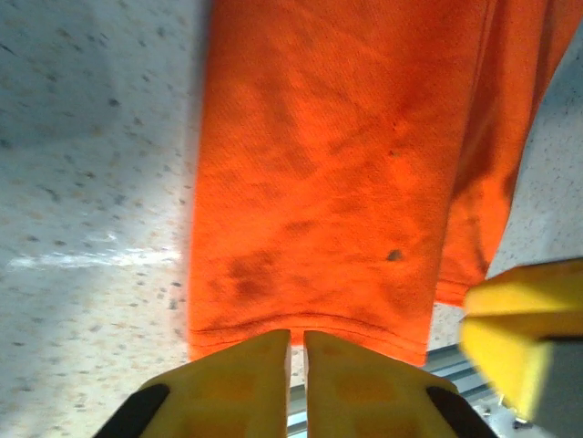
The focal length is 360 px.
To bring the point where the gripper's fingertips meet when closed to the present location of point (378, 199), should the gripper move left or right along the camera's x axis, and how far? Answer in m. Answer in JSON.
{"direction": "right", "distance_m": 0.041}

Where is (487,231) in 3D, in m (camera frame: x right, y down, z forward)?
(0.132, 0.009, 0.237)

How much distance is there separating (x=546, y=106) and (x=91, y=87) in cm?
26.8

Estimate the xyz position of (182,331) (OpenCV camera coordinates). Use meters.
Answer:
(-0.051, 0.053, 0.166)

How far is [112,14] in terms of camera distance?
112mm

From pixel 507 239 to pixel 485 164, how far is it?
9.3 centimetres

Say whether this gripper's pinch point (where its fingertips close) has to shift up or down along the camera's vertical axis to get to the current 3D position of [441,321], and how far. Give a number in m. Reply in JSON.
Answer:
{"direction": "down", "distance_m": 0.045}

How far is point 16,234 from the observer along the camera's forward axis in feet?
0.397

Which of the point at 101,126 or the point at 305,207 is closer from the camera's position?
the point at 101,126

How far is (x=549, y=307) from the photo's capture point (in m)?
0.164

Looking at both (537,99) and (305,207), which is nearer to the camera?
(305,207)

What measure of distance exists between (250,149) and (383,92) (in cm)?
6.8

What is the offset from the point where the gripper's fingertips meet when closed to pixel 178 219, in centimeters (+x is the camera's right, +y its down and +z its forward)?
(-4.8, -3.4, 5.3)

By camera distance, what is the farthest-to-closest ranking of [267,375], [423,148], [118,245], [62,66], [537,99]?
[537,99], [423,148], [118,245], [62,66], [267,375]

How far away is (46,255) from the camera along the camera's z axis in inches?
5.03

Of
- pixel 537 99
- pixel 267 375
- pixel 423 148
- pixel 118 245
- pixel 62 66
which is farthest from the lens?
pixel 537 99

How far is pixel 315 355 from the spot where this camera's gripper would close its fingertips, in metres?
0.021

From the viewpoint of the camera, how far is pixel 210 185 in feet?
0.460

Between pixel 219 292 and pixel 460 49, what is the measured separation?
15.5cm

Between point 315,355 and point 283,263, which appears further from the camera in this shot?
point 283,263

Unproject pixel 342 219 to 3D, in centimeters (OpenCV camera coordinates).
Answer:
(2.5, 0.0, 17.4)

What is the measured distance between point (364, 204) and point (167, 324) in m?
0.108

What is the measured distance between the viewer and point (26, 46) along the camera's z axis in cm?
10.5

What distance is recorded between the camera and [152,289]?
0.498ft

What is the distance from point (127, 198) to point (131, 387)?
9.2 centimetres

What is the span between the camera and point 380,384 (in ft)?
0.223

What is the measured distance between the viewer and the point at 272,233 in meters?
0.162
